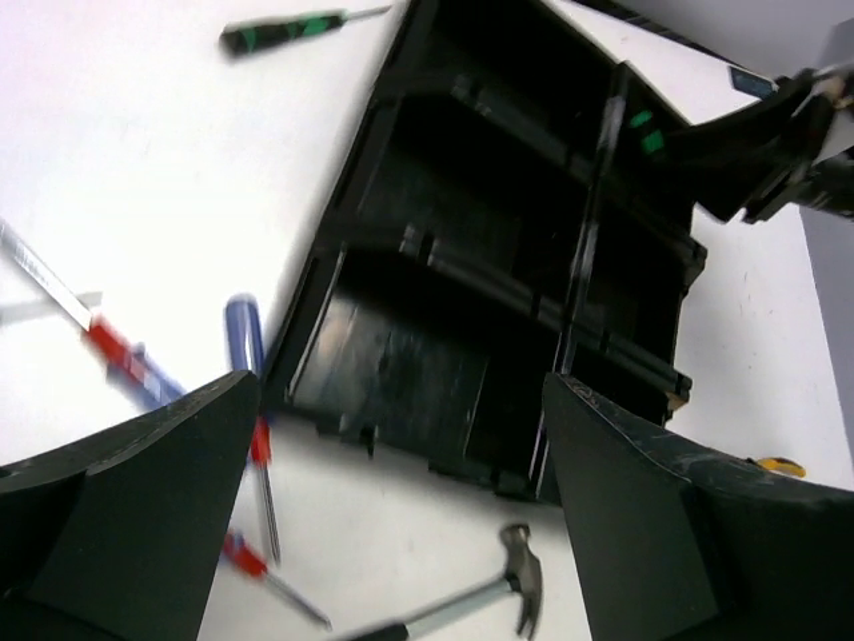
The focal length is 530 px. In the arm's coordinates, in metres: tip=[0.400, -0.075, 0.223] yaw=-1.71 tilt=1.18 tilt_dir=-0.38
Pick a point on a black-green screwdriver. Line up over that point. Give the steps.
Black-green screwdriver: at (244, 39)
Going straight down, the gripper lands at: (243, 417)
Offset right in the picture ≈ -0.023 m
Offset up in the picture ≈ 0.252 m
Picture right, in the arm's axes = (cos(yaw), sin(yaw)) = (cos(-1.71), sin(-1.71)) = (-0.139, -0.990)
Picture up, in the arm's axes = (-sin(yaw), cos(yaw)) = (0.990, -0.139)
Move = offset right · picture right + offset up · picture up = -0.023 · (-0.139, -0.990) + 0.252 · (0.990, -0.139) = (0.253, -0.012) m
Target = tip + move = (0.400, -0.075) + (0.253, -0.012) = (0.653, -0.087) m
Length of the move = √(0.253² + (-0.012)²) = 0.253 m
Lined up already (within 0.02 m)? 0.253 ≥ 0.02, so no
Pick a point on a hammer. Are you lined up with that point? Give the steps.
Hammer: at (521, 577)
Going straight down, the gripper lands at: (243, 417)
Offset right in the picture ≈ 0.206 m
Offset up in the picture ≈ -0.113 m
Picture right, in the arm's axes = (cos(yaw), sin(yaw)) = (cos(-1.71), sin(-1.71)) = (-0.139, -0.990)
Picture up, in the arm's axes = (-sin(yaw), cos(yaw)) = (0.990, -0.139)
Move = offset right · picture right + offset up · picture up = 0.206 · (-0.139, -0.990) + (-0.113) · (0.990, -0.139) = (-0.141, -0.188) m
Target = tip + move = (0.400, -0.075) + (-0.141, -0.188) = (0.259, -0.263) m
Length of the move = √((-0.141)² + (-0.188)²) = 0.235 m
Lined up (within 0.02 m)? 0.235 ≥ 0.02, so no
